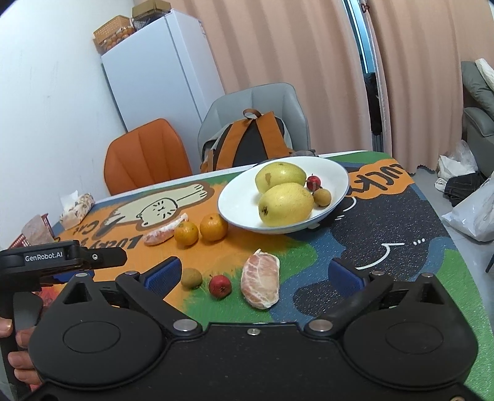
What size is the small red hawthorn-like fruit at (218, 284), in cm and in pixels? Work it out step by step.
Physical span: about 2.7 cm
Edge pixels: (213, 276), (226, 296)
Apparent span = sqrt((226 - 213)^2 + (296 - 276)^2) = 24 px
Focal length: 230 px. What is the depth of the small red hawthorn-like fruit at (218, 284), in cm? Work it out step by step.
Distance from the camera = focal length * physical span / apparent span = 230 * 2.7 / 24 = 25.9 cm
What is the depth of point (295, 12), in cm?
105.5
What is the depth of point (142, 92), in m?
1.049
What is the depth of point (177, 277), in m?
0.118
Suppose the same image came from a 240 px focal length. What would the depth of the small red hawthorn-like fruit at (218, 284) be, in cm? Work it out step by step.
Distance from the camera = focal length * physical span / apparent span = 240 * 2.7 / 24 = 27.0 cm
